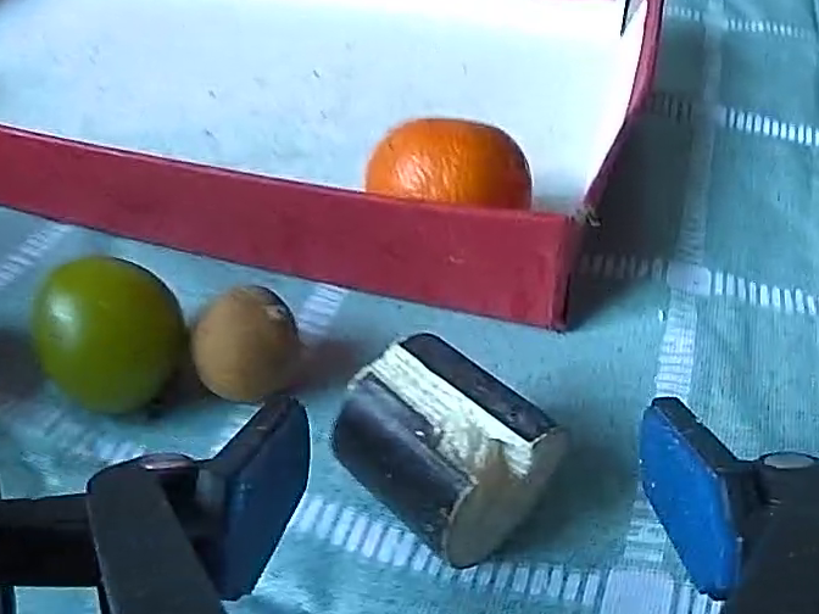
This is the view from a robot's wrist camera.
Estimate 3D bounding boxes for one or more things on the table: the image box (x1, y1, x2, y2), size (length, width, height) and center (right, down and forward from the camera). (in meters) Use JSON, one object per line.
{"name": "black and white cylinder", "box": [333, 334, 567, 568], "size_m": [0.036, 0.026, 0.032], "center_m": [0.005, 0.032, 0.172]}
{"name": "green lime", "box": [32, 256, 188, 414], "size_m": [0.033, 0.021, 0.031], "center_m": [-0.065, 0.012, 0.195]}
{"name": "brown longan fruit", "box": [190, 285, 302, 403], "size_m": [0.023, 0.017, 0.023], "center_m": [-0.036, 0.011, 0.203]}

